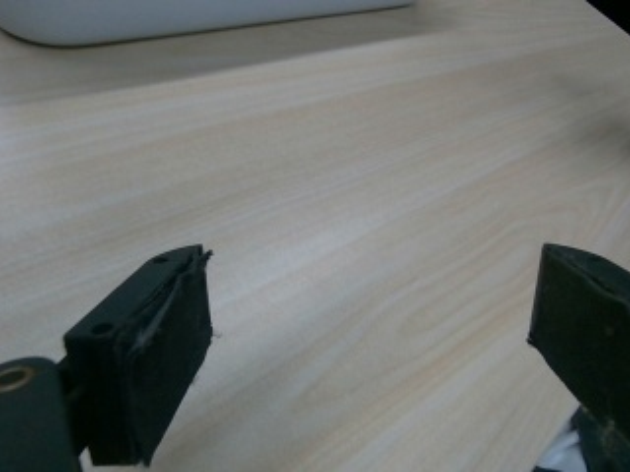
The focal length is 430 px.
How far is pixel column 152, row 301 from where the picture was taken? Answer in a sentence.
The distance from the camera to pixel column 152, row 301 is 7.5 centimetres.
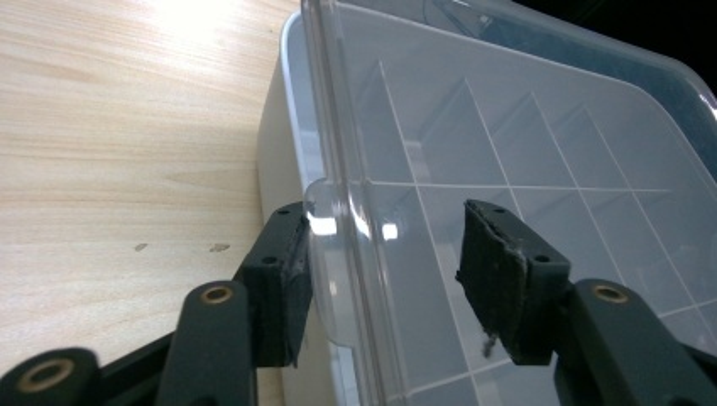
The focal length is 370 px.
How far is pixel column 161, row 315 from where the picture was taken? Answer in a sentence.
The distance from the camera to pixel column 161, row 315 is 15.2 centimetres.
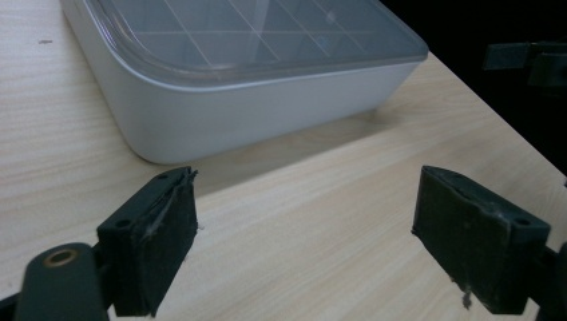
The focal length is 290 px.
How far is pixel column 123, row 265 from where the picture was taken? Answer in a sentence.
The distance from the camera to pixel column 123, row 265 is 6.3 centimetres.
